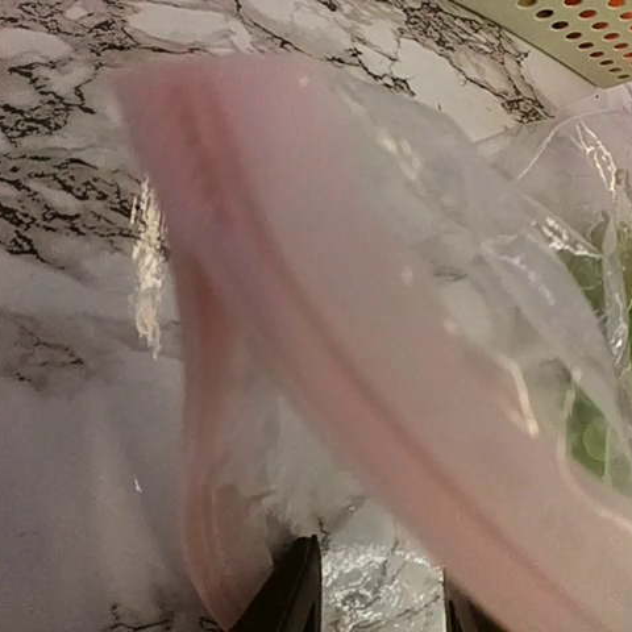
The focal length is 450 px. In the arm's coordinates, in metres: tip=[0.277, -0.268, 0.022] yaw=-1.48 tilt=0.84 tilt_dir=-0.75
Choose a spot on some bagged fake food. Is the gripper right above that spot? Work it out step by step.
Bagged fake food: pixel (360, 262)
Where the gripper would land: (346, 539)
Gap right in the image ≈ 0.007 m
Gap up in the image ≈ 0.073 m
Image right, in the arm's axes = (cos(yaw), sin(yaw)) = (cos(-1.48), sin(-1.48)) = (0.091, -0.996)
Image up, in the arm's axes = (-sin(yaw), cos(yaw)) = (0.996, 0.091)
Move = gap right × image right + gap up × image up = 0.007 × (0.091, -0.996) + 0.073 × (0.996, 0.091) = (0.073, 0.000) m
New position = tip + move = (0.277, -0.268) + (0.073, 0.000) = (0.350, -0.268) m
Length of the move = √(0.073² + 0.000²) = 0.073 m
Lined up (within 0.02 m)? 0.073 ≥ 0.02, so no
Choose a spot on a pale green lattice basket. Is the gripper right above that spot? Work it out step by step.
Pale green lattice basket: pixel (614, 42)
Where the gripper would land: (346, 539)
Gap right in the image ≈ 0.140 m
Gap up in the image ≈ 0.206 m
Image right, in the arm's axes = (cos(yaw), sin(yaw)) = (cos(-1.48), sin(-1.48)) = (0.091, -0.996)
Image up, in the arm's axes = (-sin(yaw), cos(yaw)) = (0.996, 0.091)
Move = gap right × image right + gap up × image up = 0.140 × (0.091, -0.996) + 0.206 × (0.996, 0.091) = (0.218, -0.121) m
New position = tip + move = (0.277, -0.268) + (0.218, -0.121) = (0.495, -0.389) m
Length of the move = √(0.218² + (-0.121)²) = 0.249 m
Lined up (within 0.02 m)? 0.249 ≥ 0.02, so no
